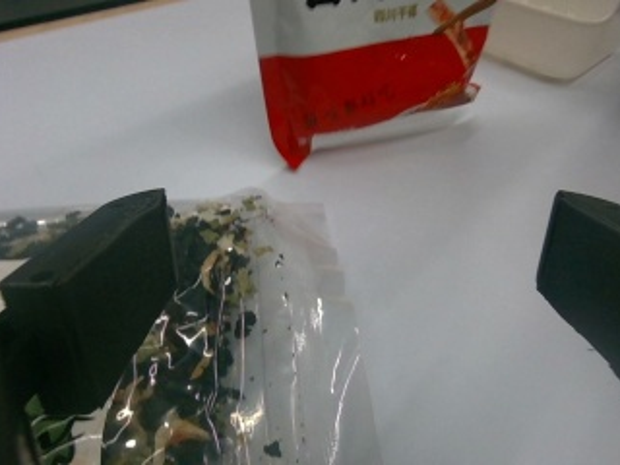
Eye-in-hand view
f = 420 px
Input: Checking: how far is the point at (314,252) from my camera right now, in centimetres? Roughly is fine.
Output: Somewhere near 20 centimeters.
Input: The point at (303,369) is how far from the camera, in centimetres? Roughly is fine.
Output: It's about 15 centimeters away.
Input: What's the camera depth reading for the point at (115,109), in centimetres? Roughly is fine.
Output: About 29 centimeters.
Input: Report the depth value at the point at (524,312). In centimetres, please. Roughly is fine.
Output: Roughly 18 centimeters.
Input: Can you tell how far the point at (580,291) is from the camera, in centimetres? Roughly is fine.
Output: Close to 7 centimeters.
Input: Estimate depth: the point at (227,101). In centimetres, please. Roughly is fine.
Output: It's 30 centimeters away.
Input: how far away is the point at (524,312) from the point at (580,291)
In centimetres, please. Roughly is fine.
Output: Roughly 12 centimeters.
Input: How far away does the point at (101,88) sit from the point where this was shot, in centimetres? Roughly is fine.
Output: Roughly 31 centimeters.
